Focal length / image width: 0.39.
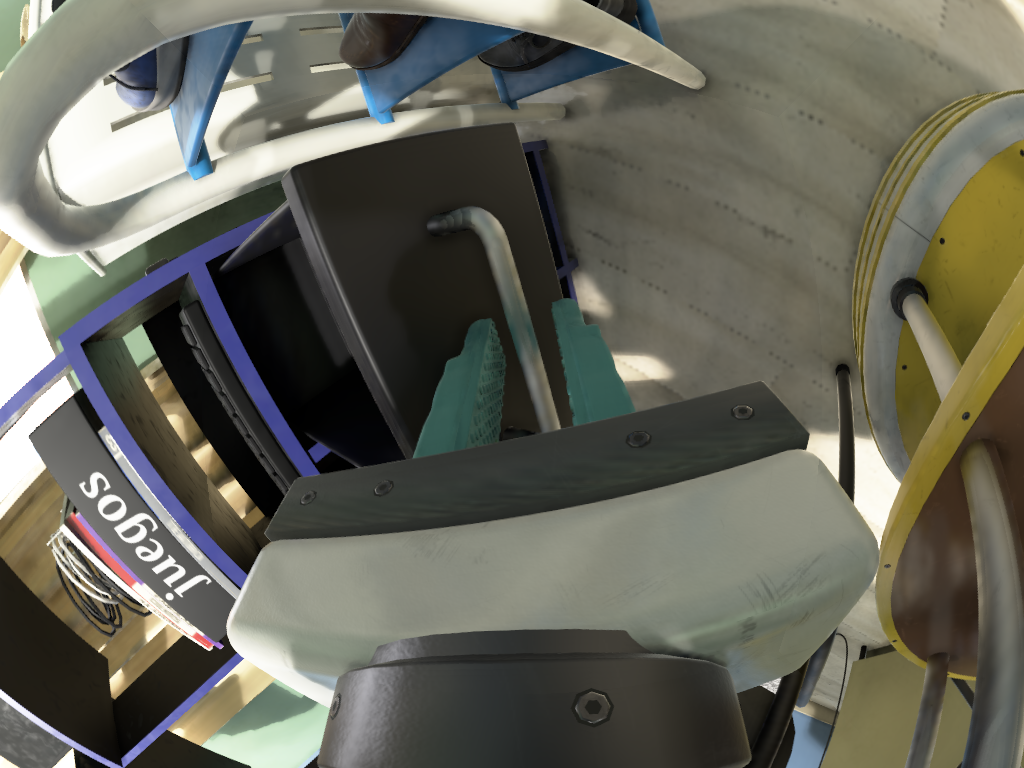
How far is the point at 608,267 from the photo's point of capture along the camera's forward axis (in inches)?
27.44

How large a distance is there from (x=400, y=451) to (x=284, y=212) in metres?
0.201

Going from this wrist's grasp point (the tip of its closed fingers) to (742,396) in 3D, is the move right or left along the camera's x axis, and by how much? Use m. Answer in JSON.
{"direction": "right", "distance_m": 0.037}

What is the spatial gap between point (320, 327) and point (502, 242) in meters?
0.386

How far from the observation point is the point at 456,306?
7.19 inches

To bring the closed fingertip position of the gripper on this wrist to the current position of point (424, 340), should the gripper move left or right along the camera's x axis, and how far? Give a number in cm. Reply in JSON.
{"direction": "left", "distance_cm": 4.6}

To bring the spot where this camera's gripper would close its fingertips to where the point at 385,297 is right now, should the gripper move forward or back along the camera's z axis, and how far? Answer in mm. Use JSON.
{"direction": "back", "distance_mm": 32}

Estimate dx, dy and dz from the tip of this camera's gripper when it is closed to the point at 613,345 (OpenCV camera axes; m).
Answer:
(0.201, -0.055, 0.607)

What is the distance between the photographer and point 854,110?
0.959 ft

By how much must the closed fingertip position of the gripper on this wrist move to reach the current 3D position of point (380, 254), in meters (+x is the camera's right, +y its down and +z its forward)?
(-0.060, -0.028, -0.037)

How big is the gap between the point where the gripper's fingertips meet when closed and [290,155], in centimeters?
27.2

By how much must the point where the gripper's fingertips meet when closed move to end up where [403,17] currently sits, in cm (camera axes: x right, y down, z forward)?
(-9.1, -25.7, 1.8)

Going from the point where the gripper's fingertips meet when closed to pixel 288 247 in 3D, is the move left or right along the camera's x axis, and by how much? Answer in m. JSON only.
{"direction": "left", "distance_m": 0.275}

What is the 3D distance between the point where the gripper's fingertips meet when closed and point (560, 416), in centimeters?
9.5

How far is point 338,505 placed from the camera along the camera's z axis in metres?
0.074

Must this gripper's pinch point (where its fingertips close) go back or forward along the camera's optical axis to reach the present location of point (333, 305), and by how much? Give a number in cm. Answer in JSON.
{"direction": "back", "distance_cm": 3.9}

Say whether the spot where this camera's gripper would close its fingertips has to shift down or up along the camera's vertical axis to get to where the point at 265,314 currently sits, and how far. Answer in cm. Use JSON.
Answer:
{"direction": "up", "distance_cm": 5.7}

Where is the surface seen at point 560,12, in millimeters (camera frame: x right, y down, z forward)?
(26, -196, 142)

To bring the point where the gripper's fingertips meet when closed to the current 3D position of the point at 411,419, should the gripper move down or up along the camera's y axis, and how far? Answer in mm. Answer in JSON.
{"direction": "down", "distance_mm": 40}

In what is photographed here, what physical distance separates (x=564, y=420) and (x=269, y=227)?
221 millimetres
